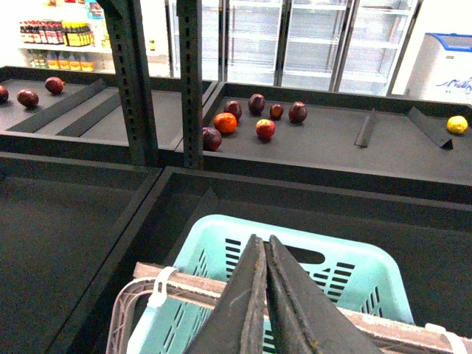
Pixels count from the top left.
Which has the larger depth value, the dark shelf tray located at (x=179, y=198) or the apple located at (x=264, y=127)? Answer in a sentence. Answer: In terms of distance to the camera, between the dark shelf tray located at (x=179, y=198) and the apple located at (x=264, y=127) the larger belongs to the apple.
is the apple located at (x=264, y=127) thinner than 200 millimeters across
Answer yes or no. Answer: yes
